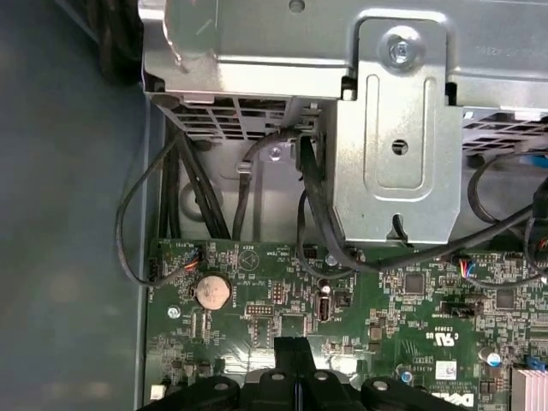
How far does the metal retention plate @ [398, 134] extend at its longest? (in centimeters) Tell me briefly.
Answer:
About 7.3 centimetres.
Quick check: width of the metal retention plate @ [398, 134]? (in centimeters) Tell me briefly.
Answer:
About 4.7 centimetres across.
How far is the metal retention plate @ [398, 134] from me, looking through this camera? (in centimeters) Tell me briefly.
Answer:
It's roughly 12.6 centimetres from the lens.
I want to know how far the metal retention plate @ [398, 134] is from the motherboard @ [413, 324]. (in centimeters) Tell me briefly.
Answer:
Around 13.5 centimetres, point to point.
